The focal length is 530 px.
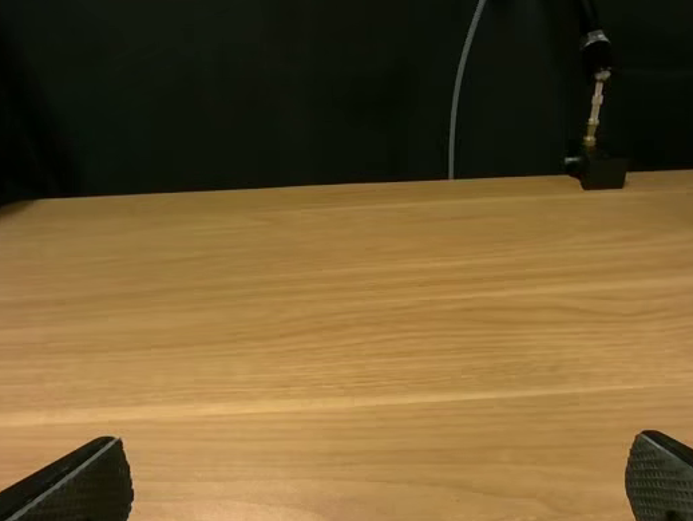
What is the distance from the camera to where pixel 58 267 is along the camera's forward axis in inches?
18.88

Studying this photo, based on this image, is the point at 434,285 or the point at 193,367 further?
the point at 434,285

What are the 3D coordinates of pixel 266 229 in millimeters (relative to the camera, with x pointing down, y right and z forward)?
(-30, -78, 523)

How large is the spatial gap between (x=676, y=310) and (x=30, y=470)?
42.5 centimetres

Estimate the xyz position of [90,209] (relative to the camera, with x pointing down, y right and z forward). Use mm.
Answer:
(-56, -284, 593)

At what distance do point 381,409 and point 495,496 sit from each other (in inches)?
3.18

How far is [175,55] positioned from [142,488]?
0.523 meters

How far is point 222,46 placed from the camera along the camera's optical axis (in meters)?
0.629

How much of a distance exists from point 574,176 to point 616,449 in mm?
406

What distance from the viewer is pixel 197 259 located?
18.80 inches

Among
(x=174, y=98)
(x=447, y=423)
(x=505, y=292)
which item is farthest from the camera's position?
(x=174, y=98)

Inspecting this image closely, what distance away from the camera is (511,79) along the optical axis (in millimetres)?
647

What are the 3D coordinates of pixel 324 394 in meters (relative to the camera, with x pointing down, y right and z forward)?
(0.081, -0.013, 0.317)

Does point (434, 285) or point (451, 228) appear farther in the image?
point (451, 228)

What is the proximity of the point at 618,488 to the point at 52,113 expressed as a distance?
713 millimetres

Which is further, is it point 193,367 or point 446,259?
point 446,259

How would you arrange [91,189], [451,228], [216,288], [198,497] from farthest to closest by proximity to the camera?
1. [91,189]
2. [451,228]
3. [216,288]
4. [198,497]

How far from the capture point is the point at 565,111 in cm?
66.5

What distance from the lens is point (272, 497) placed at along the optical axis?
0.255 meters

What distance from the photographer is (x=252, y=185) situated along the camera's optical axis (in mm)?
713

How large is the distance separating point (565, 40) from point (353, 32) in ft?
0.838

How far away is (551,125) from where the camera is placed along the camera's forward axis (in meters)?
0.672

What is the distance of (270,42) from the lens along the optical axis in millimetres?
629
